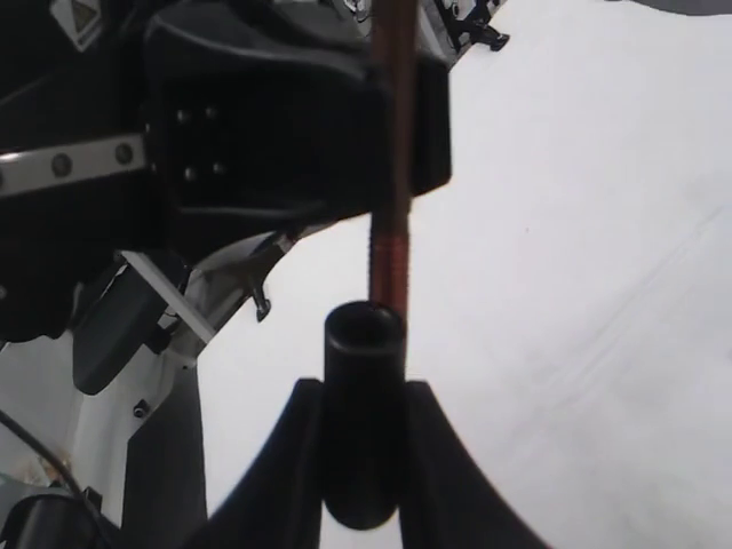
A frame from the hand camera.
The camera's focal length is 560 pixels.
closer to camera: the surface at (525, 312) or the surface at (380, 214)?
The surface at (380, 214).

I need to know: is the surface at (55, 85) over 5.5 cm from the camera?
Yes.

How do the surface at (341, 193) and the surface at (520, 196) compare, which is closer to the camera?
The surface at (341, 193).

What's the camera's distance to the surface at (582, 446)?
Roughly 32.1 cm.

How far away does the surface at (68, 510) sit from the point where this was shot?
Roughly 38.4 cm.

Work out how far the surface at (341, 193) is from the surface at (68, 510).
Roughly 39.2 cm.

